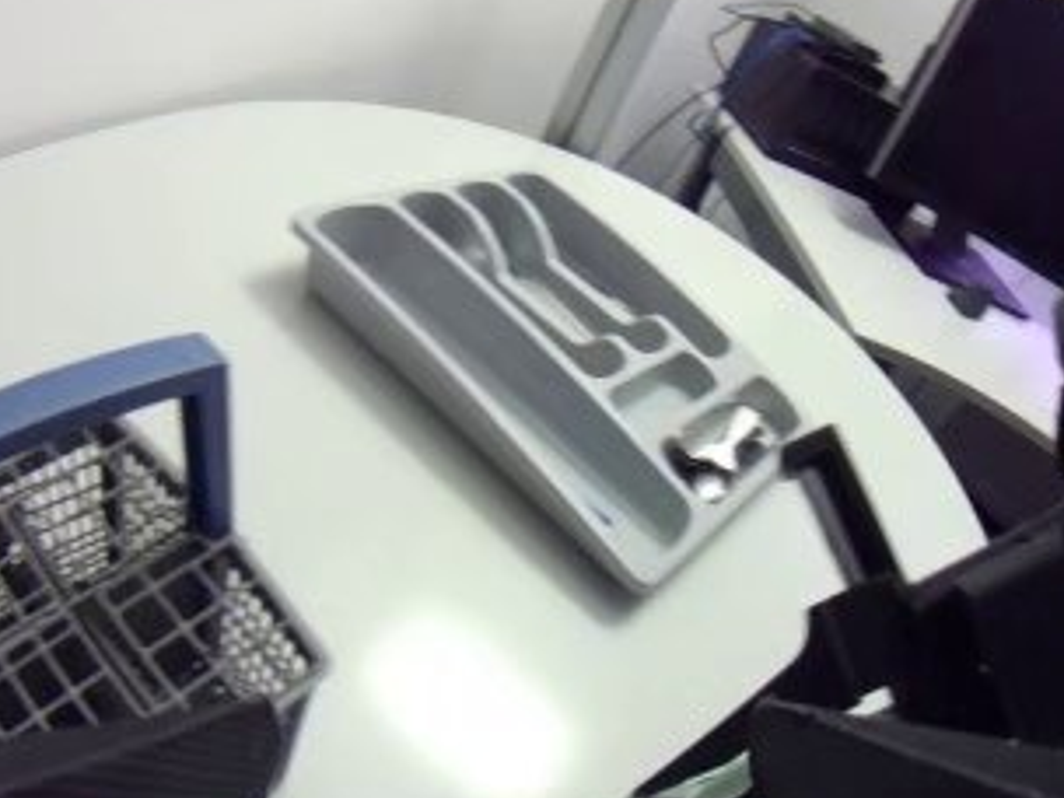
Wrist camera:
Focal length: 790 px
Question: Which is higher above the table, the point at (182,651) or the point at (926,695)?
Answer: the point at (926,695)

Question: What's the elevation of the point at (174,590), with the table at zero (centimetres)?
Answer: around 12 cm

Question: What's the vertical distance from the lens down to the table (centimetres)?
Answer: around 36 cm

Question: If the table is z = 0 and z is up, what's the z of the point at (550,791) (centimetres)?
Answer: around 0 cm

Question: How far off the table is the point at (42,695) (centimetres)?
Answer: around 11 cm

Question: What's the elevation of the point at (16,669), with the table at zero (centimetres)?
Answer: around 12 cm

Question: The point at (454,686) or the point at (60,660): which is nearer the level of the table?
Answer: the point at (454,686)

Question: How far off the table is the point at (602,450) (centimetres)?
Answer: around 2 cm

